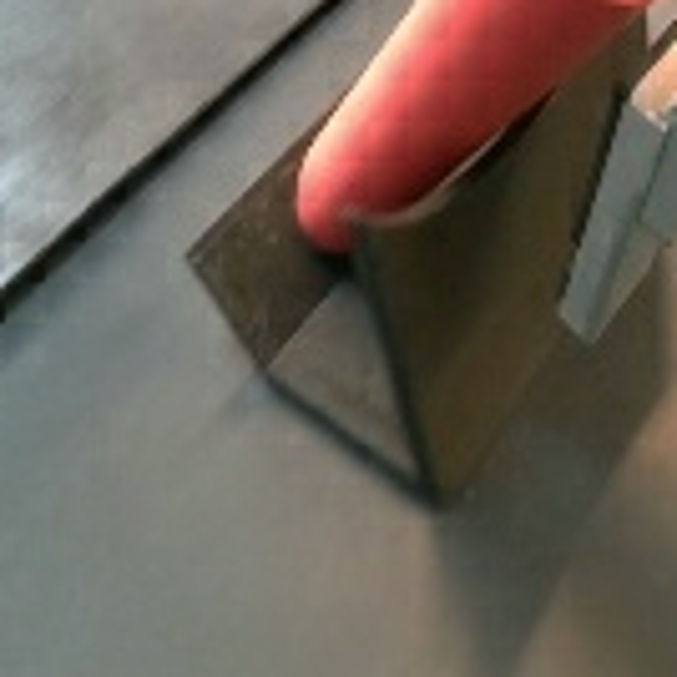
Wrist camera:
| the point at (280,305) depth value (inches) | 10.8 |
| Euclidean the point at (280,305)–the point at (47,149) (inches) | 6.5 |
| the point at (416,613) depth value (inches) | 8.0 |
| distance from camera to the point at (47,149) (inches) | 14.7 |
| the point at (361,563) vs the point at (325,32) farther | point at (325,32) |
| the point at (376,194) depth (inches) | 9.1 |
| lens-to-point at (391,73) distance (inches) | 8.1 |
